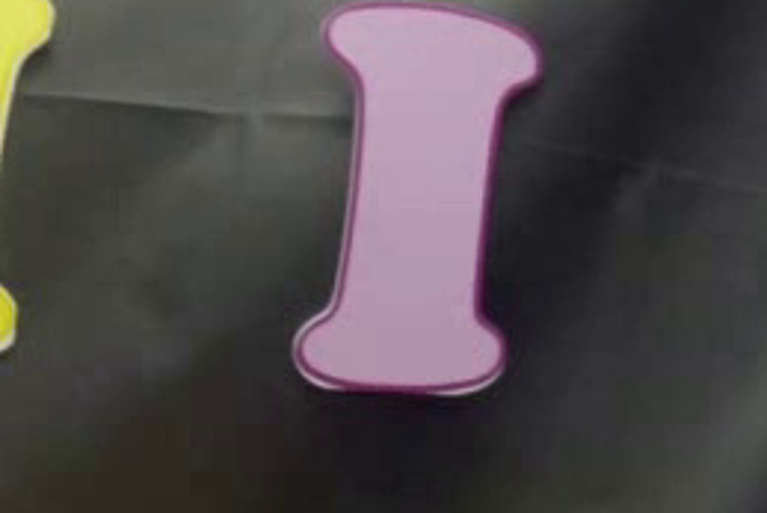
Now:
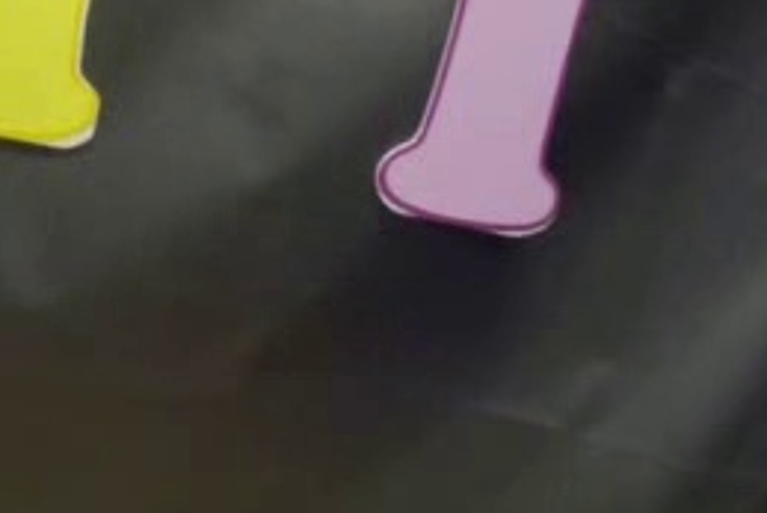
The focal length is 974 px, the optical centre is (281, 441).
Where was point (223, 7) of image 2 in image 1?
[121, 197]
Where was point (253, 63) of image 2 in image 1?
[162, 245]
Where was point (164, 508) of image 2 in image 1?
out of view
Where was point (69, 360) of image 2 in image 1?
out of view
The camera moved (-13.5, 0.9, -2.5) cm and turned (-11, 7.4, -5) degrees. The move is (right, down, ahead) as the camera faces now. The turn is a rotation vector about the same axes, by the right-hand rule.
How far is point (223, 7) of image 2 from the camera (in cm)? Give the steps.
In image 1: (121, 197)
Lens distortion: too large to triangulate
Depth ≈ 65.6 cm
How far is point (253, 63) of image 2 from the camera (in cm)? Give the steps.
In image 1: (162, 245)
Lens distortion: too large to triangulate
Depth ≈ 67.3 cm
